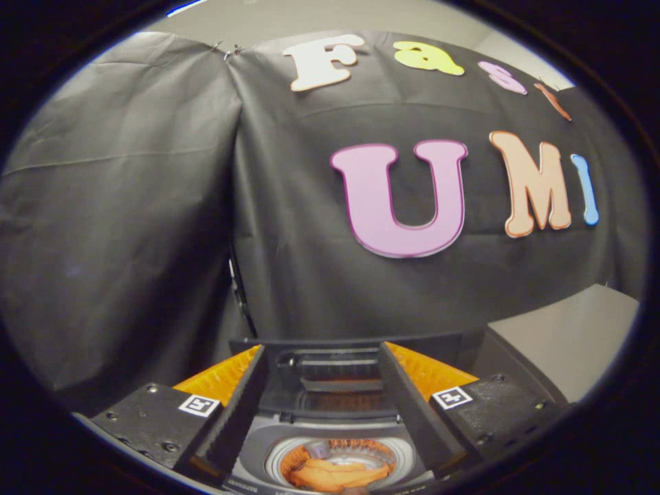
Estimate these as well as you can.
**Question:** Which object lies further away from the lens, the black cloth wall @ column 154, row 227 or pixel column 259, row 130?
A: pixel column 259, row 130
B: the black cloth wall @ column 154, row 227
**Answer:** A: pixel column 259, row 130

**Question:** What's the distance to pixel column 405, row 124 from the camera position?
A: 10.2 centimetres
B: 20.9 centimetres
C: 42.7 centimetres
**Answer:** C: 42.7 centimetres

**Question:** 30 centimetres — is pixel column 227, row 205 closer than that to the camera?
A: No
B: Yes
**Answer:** A: No

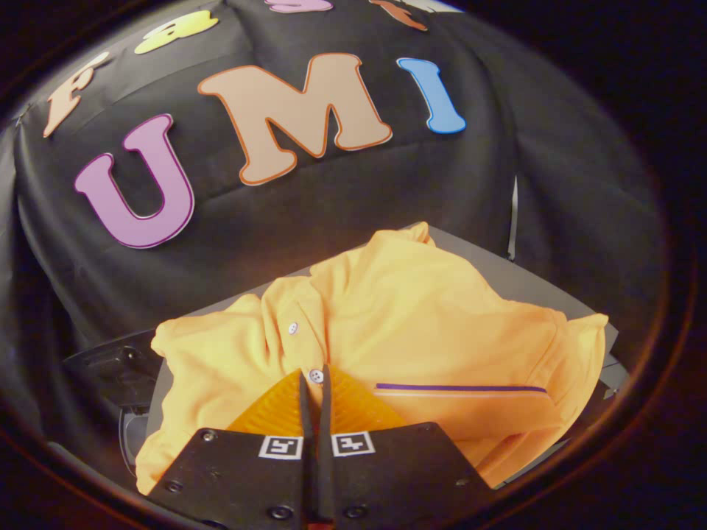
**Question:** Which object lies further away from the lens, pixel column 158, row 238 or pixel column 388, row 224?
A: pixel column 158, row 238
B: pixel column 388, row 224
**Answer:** B: pixel column 388, row 224

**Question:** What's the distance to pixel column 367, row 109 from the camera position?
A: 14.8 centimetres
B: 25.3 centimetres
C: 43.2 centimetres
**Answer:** C: 43.2 centimetres

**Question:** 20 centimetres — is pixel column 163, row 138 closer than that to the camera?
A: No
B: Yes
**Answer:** A: No

